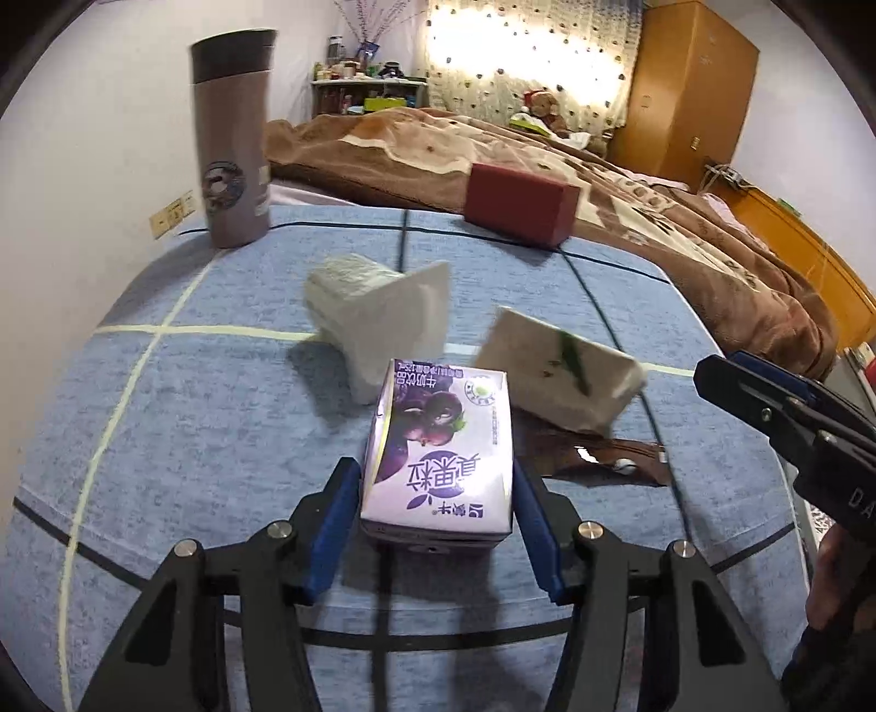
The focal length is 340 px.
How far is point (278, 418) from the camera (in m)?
0.15
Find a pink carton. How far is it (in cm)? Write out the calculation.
Position in the image: (436, 480)
Opposite edges: (367, 450), (511, 464)
Size in pixels = √((511 − 367)² + (464 − 450)²) = 145 px
Physical size ≈ 4.9 cm
Depth = focal length × physical size / size in pixels = 340 × 4.9 / 145 = 11.5 cm
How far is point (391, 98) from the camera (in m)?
1.55
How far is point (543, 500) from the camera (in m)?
0.09
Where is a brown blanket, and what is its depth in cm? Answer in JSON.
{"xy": [393, 156], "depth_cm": 58.4}
